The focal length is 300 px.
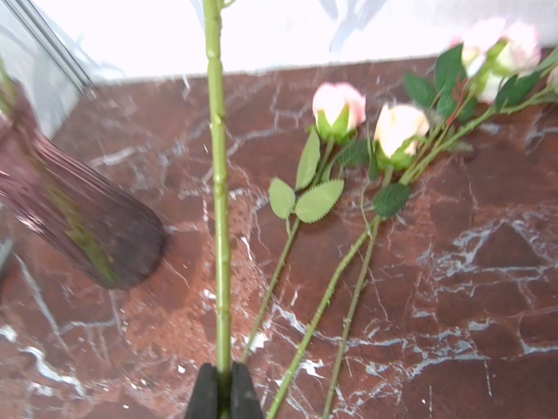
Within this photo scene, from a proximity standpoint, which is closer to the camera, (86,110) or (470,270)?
(470,270)

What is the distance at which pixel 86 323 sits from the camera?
318mm

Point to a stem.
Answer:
(217, 170)

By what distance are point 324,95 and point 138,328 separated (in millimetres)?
327

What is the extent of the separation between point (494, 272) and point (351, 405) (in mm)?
153

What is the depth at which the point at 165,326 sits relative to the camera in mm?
301

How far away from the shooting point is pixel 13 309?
34.6cm

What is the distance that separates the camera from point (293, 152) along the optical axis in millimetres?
386

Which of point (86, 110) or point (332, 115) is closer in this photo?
point (332, 115)

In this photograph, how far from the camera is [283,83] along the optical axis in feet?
1.500

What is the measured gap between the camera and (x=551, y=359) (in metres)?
0.247

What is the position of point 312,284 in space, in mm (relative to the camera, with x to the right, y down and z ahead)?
(29, 68, 299)

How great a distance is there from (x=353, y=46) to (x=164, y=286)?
0.411 meters

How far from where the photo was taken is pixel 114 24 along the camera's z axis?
51.7cm

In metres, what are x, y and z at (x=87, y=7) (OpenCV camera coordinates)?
(-0.363, -0.361, 0.498)

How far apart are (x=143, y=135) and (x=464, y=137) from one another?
0.439 m

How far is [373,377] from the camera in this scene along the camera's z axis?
0.836 ft

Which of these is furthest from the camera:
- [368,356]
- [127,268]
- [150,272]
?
[150,272]
